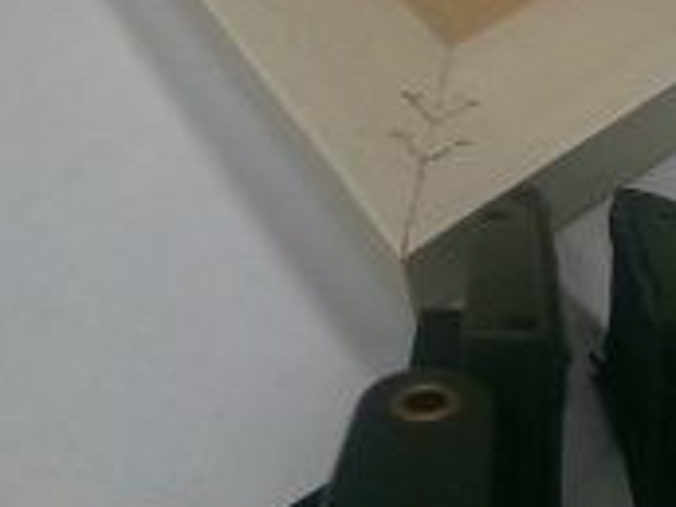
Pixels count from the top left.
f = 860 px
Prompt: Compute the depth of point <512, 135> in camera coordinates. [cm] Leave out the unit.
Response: 9.2

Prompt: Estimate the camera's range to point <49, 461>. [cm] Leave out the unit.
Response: 11.6

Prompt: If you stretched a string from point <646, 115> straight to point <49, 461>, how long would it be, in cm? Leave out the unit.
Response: 8.4

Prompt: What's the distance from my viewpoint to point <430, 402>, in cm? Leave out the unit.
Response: 6.7

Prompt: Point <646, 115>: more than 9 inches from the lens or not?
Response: nope

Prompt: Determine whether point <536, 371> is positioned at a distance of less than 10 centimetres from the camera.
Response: yep

